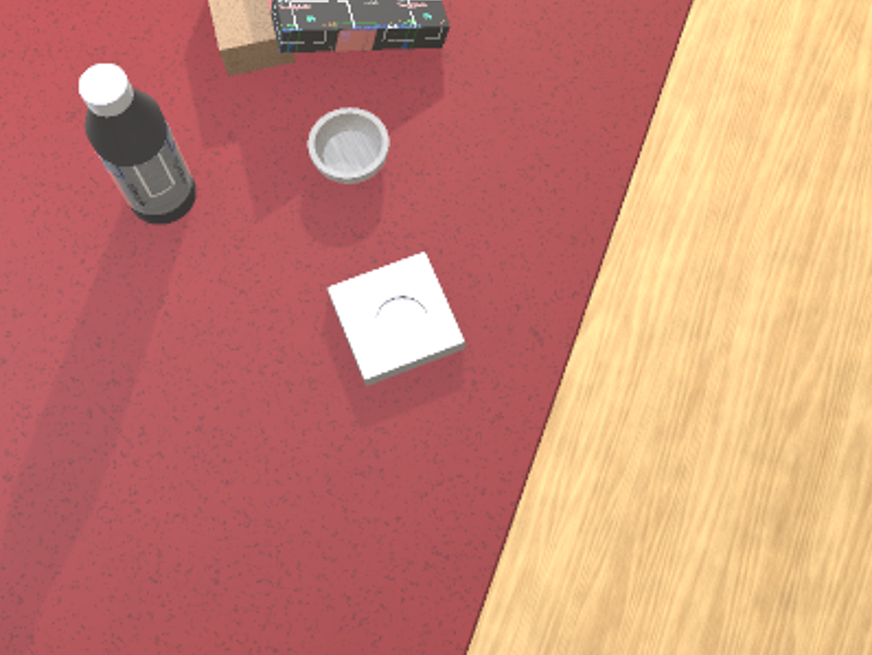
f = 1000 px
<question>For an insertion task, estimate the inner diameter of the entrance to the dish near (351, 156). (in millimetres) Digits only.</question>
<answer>51</answer>
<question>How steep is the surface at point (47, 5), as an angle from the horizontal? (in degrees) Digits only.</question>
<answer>0</answer>
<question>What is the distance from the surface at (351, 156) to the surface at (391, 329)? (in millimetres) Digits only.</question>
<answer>146</answer>
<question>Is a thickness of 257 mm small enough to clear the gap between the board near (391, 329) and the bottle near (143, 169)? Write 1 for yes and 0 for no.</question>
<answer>0</answer>
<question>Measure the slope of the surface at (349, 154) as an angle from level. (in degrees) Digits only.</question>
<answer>0</answer>
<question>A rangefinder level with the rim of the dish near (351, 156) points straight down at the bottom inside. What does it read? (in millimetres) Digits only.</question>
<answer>16</answer>
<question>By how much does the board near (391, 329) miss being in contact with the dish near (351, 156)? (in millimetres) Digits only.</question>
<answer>71</answer>
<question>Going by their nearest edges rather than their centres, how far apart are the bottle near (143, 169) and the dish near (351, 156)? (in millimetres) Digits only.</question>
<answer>89</answer>
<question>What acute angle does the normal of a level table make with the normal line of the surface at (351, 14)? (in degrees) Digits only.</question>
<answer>15</answer>
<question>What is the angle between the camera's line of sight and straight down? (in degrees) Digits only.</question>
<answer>22</answer>
